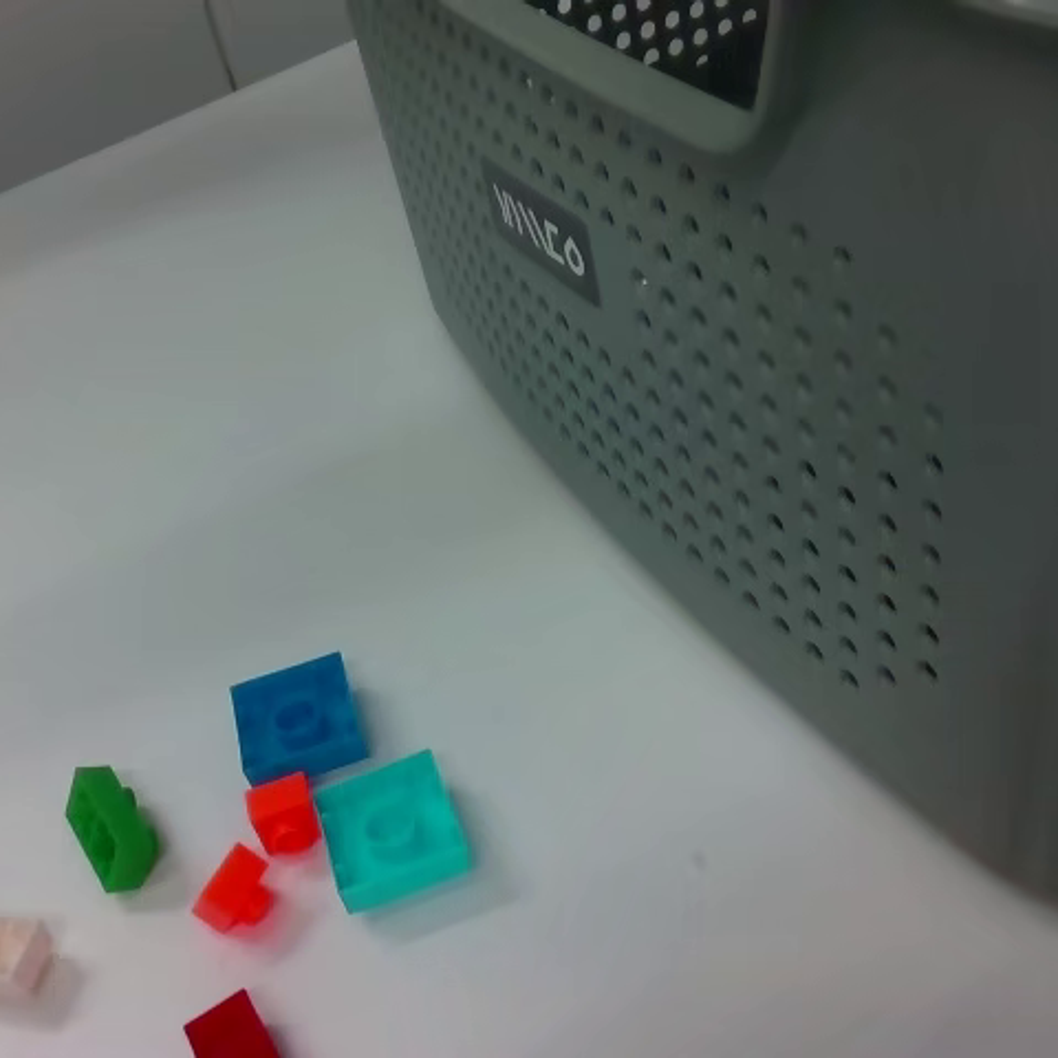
The way the black label must go, vertically in the frame, to land at the blue block near x=298, y=721 is down.
direction to move the blue block near x=298, y=721 to reach the black label, left or right: right
